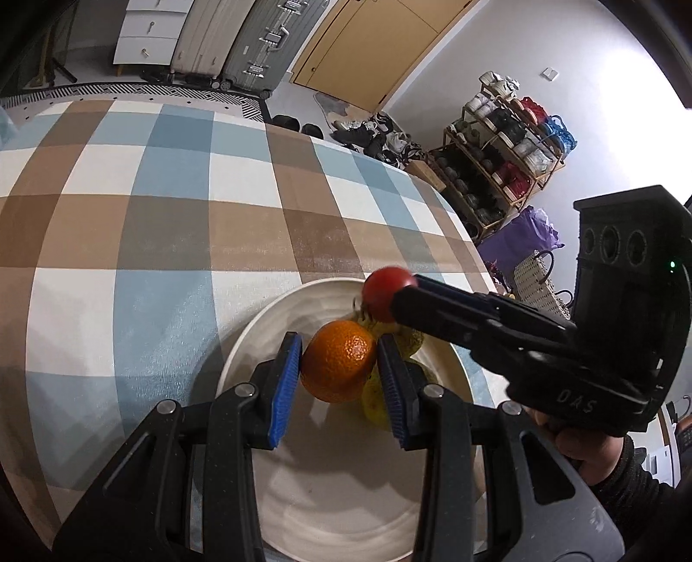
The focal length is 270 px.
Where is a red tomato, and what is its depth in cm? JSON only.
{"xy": [380, 287], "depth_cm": 13.4}
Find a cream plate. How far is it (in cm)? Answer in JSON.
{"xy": [340, 488], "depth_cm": 12.1}
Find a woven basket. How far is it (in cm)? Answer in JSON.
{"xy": [532, 276], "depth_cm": 89.6}
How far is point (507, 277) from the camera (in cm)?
107.4
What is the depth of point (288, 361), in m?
0.10
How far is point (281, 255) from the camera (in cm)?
19.8
